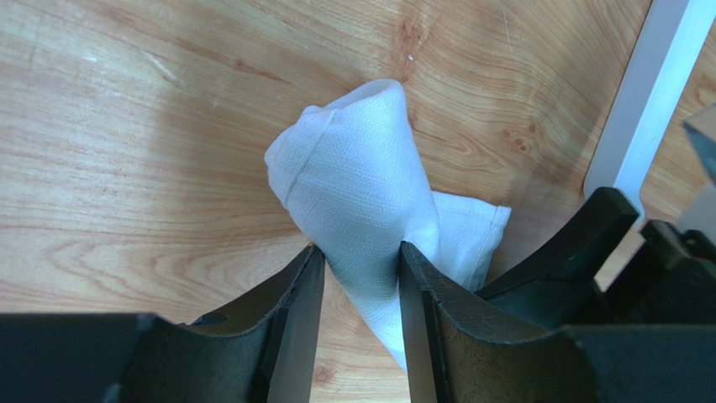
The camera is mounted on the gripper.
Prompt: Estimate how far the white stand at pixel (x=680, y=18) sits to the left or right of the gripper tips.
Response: right 0.168 m

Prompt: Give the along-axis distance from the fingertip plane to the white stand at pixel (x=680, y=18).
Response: 0.119 m

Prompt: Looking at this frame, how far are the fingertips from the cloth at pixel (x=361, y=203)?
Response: 0.027 m

